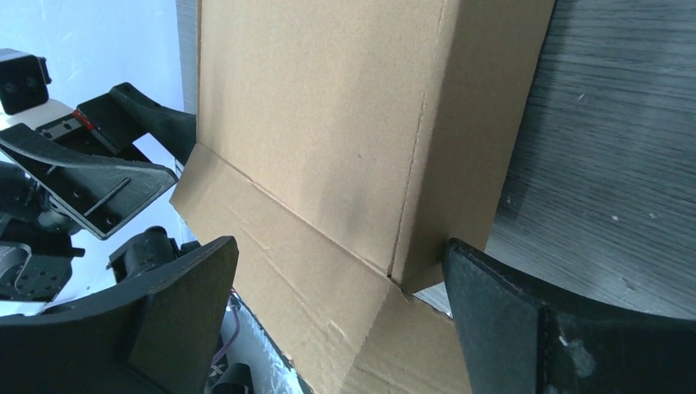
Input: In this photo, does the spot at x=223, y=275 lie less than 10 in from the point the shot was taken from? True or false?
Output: true
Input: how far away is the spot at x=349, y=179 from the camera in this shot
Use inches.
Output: Roughly 6.2 in.
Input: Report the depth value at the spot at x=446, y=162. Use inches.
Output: Somewhere near 5.3 in.
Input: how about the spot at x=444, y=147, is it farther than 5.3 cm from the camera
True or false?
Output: true
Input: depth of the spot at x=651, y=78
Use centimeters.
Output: Roughly 12.3 cm.
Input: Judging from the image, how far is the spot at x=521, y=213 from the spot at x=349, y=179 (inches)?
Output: Around 3.4 in.
